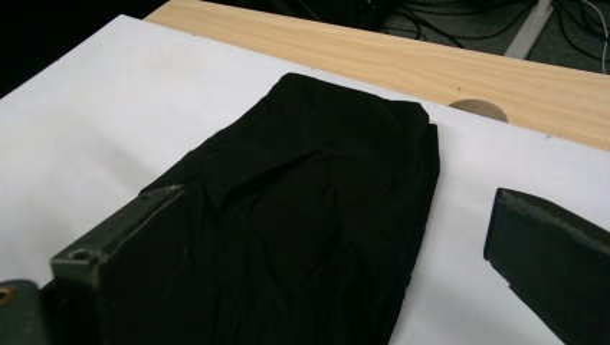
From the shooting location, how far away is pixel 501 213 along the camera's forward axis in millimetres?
78

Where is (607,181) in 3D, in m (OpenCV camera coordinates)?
(0.170, 0.005, 0.174)

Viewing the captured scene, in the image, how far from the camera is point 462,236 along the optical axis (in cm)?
17.6

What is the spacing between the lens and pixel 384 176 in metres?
0.195

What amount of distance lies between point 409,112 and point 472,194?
0.065m

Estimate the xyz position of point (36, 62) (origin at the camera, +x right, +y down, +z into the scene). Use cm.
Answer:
(-50.8, -21.2, 59.0)

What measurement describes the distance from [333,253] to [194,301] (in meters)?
0.090

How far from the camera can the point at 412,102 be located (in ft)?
0.686

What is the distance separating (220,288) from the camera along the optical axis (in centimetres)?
18.6

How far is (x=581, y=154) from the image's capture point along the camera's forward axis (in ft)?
0.615

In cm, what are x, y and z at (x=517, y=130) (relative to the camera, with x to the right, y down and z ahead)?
(14.4, -3.0, 20.9)

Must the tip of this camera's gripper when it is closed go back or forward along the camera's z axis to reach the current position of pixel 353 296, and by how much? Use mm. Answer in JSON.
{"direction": "forward", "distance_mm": 42}

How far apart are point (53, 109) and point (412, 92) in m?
0.423

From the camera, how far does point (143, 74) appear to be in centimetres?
38.2

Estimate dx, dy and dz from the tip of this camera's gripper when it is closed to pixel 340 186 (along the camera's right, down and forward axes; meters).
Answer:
(0.014, 0.000, 0.084)

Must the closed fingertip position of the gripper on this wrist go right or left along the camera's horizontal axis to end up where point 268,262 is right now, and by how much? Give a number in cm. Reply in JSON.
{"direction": "left", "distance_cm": 3.0}

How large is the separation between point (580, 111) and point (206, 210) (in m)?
0.280

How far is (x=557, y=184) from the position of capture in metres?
0.180

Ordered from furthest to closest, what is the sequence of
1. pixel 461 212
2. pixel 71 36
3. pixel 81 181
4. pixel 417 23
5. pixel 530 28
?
pixel 417 23
pixel 530 28
pixel 71 36
pixel 81 181
pixel 461 212

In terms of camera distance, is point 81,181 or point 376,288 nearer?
point 376,288

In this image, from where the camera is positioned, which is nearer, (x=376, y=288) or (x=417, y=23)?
(x=376, y=288)

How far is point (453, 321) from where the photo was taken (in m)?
0.153

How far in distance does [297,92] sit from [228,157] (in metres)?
0.083

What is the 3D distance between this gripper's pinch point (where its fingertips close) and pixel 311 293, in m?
0.077

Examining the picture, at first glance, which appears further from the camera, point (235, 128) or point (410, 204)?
point (235, 128)

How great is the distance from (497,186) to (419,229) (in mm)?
57

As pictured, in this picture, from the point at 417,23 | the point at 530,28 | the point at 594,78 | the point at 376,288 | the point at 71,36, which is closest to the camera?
the point at 376,288
